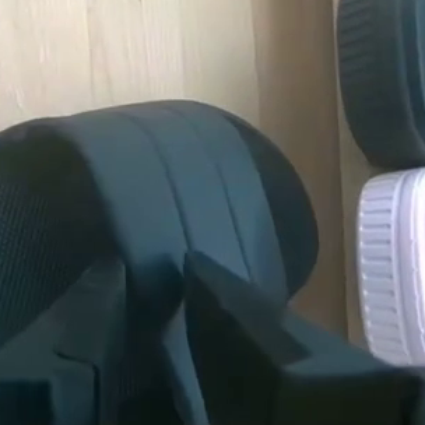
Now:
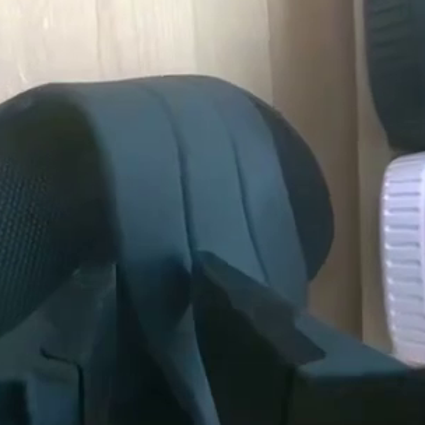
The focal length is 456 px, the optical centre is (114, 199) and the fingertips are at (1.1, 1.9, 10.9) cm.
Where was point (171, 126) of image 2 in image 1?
[155, 150]
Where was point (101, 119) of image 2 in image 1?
[90, 146]
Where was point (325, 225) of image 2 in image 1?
[310, 240]
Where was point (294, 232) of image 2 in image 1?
[276, 245]
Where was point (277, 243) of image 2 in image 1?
[262, 254]
